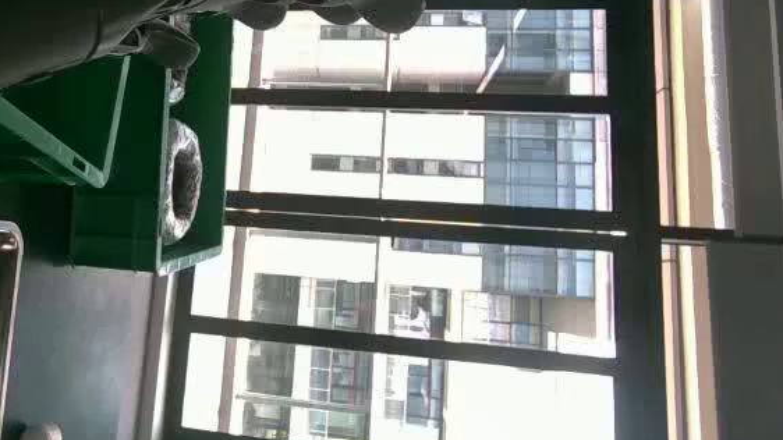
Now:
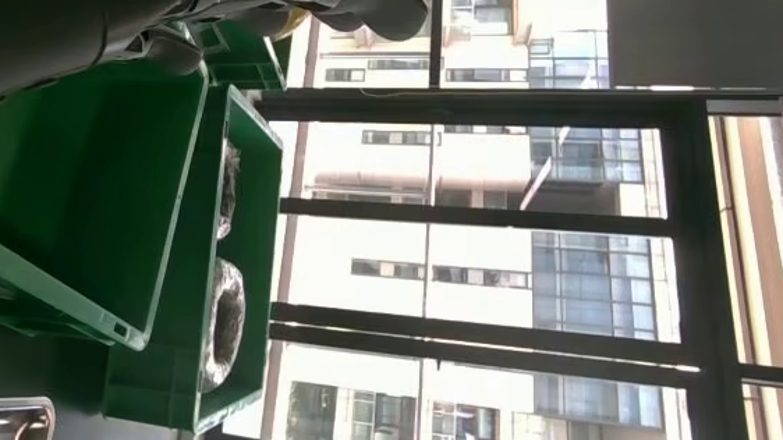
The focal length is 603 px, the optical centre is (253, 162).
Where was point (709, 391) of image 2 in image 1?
[633, 252]
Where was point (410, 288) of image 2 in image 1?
[367, 179]
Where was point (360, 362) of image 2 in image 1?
[320, 248]
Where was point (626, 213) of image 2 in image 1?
[572, 94]
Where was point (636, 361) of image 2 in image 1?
[573, 229]
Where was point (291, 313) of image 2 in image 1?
[254, 201]
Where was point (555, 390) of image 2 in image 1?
[501, 269]
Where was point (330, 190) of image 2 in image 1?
[289, 82]
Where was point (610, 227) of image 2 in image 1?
[556, 106]
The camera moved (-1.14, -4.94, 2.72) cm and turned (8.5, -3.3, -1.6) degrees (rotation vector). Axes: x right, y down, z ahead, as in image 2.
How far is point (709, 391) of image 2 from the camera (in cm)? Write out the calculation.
Same point in image 1: (633, 252)
Lens distortion: small
With the camera's turn undone = (633, 252) rotated by (-8.5, 3.3, 1.6) degrees = (694, 364)
Shift in y = 364 - 391 = -27 px
Pixels from centre = 364 - 162 = 202 px
Depth = (focal length × move down - pixels from centre × move ahead) / shift = (603 × (-4.94) - 202 × 2.72) / (-27) = (-2978.82 - 549.44) / (-27) = -3528.26 / (-27) = 130.7 cm
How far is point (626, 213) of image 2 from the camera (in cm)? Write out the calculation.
Same point in image 1: (572, 94)
Lens distortion: small
With the camera's turn undone = (572, 94) rotated by (-8.5, 3.3, 1.6) degrees = (617, 193)
Shift in y = 193 - 213 = -20 px
Pixels from centre = 193 - 162 = 31 px
Depth = (focal length × move down - pixels from centre × move ahead) / shift = (603 × (-4.94) - 31 × 2.72) / (-20) = (-2978.82 - 84.32) / (-20) = -3063.14 / (-20) = 153.2 cm
